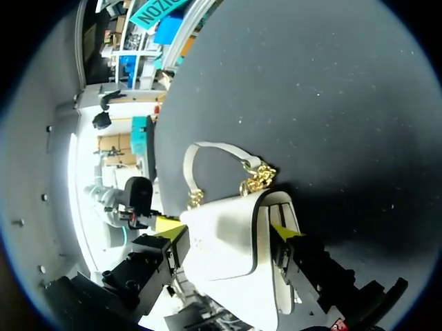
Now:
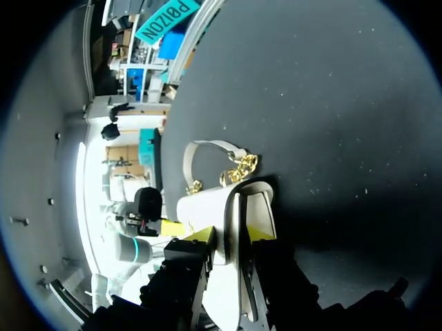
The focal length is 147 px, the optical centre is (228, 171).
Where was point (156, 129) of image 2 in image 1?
[148, 117]
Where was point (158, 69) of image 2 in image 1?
[151, 55]
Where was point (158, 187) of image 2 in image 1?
[151, 178]
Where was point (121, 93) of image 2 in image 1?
[113, 81]
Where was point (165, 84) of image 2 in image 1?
[158, 70]
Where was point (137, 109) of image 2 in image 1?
[128, 96]
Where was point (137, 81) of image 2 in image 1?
[130, 67]
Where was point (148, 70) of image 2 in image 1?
[141, 57]
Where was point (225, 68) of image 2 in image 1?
[239, 55]
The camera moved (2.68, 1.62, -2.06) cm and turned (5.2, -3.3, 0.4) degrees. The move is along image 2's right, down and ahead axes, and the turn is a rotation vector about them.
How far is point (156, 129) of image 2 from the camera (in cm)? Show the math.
Same point in image 1: (148, 117)
Lens distortion: too large to triangulate
Depth by eye ≈ 139.6 cm
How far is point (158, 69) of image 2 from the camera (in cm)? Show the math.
Same point in image 1: (151, 55)
Lens distortion: too large to triangulate
Depth by eye ≈ 210.9 cm
